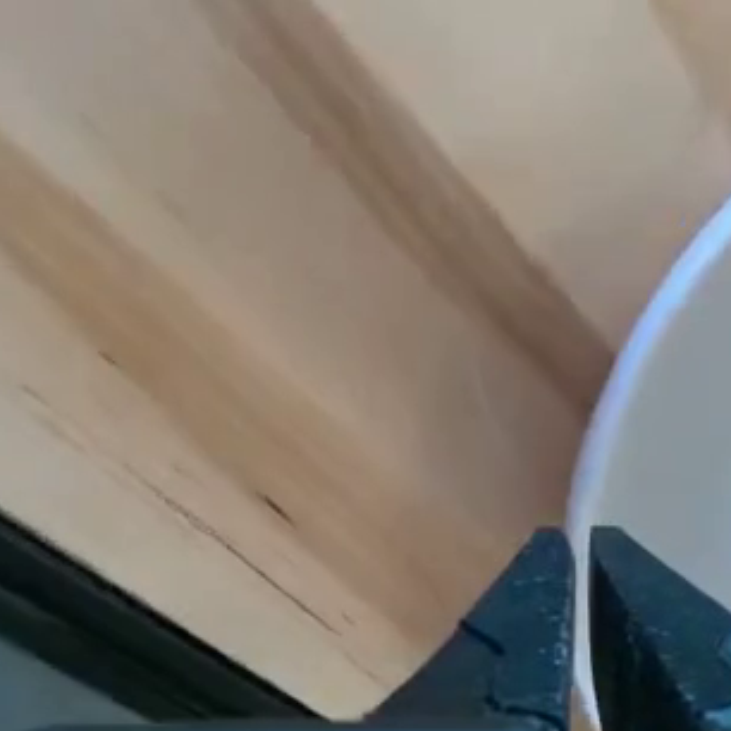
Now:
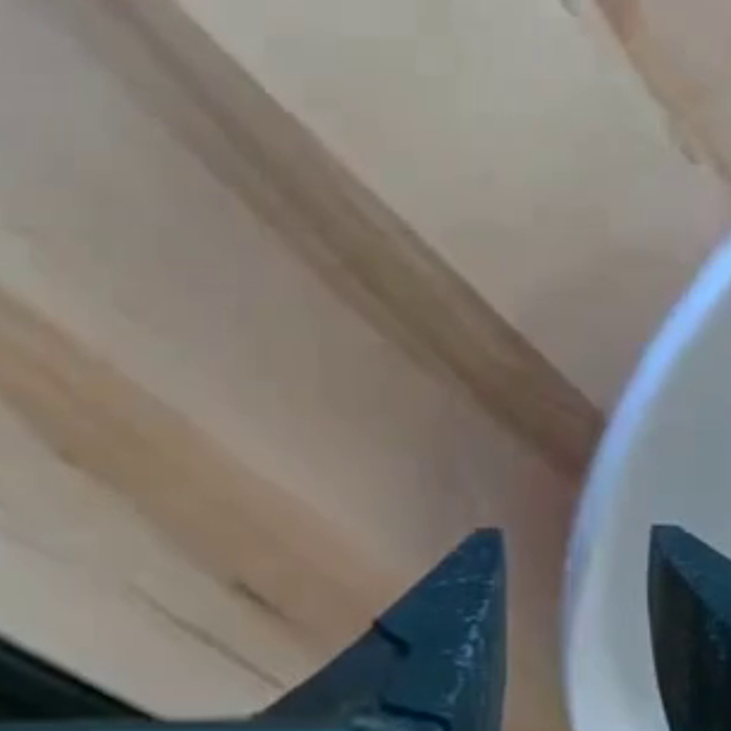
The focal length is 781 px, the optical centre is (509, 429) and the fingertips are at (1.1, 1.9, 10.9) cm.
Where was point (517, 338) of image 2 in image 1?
[536, 269]
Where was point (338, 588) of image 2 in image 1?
[351, 500]
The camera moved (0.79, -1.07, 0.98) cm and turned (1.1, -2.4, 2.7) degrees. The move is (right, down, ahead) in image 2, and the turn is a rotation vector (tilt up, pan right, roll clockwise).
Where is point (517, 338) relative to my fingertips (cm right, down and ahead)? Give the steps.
In image 1: (536, 269)
Lens distortion: small
With the camera's turn undone = (536, 269) rotated by (-1.1, 2.4, -2.7) degrees = (561, 282)
Parallax in y = 282 − 338 = -56 px
Pixels from centre = 282 − 429 = -147 px
Depth = (focal length × move down − pixels from centre × move ahead) / parallax = (781 × (-1.07) − (-147) × 0.98) / (-56) = (-835.67 − (-144.06)) / (-56) = -691.61 / (-56) = 12.4 cm
Right of the camera = (x − centre x) × depth / focal length = (517 − 509) × 12.4 / 781 = 0.1 cm
Down from the camera = (y − centre y) × depth / focal length = (338 − 429) × 12.4 / 781 = -1.4 cm
From the fingertips = (right, down, depth) − fingertips = (0.1, -1.4, 12.4) − (1.1, 1.9, 10.9) = (-1.0, -3.3, 1.5) cm
Would closing now pinch that exact spot? no
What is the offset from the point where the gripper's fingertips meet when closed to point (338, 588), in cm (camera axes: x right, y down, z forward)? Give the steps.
In image 1: (351, 500)
Lens distortion: small
With the camera's turn undone = (351, 500) rotated by (-1.1, 2.4, -2.7) degrees = (388, 521)
Parallax in y = 521 − 588 = -67 px
Pixels from centre = 521 − 429 = 92 px
Depth = (focal length × move down − pixels from centre × move ahead) / parallax = (781 × (-1.07) − 92 × 0.98) / (-67) = (-835.67 − 90.16) / (-67) = -925.83 / (-67) = 13.8 cm
Right of the camera = (x − centre x) × depth / focal length = (338 − 509) × 13.8 / 781 = -3.0 cm
Down from the camera = (y − centre y) × depth / focal length = (588 − 429) × 13.8 / 781 = 2.8 cm
From the fingertips = (right, down, depth) − fingertips = (-3.0, 2.8, 13.8) − (1.1, 1.9, 10.9) = (-4.1, 0.9, 2.9) cm
Would closing now pinch that exact spot? no
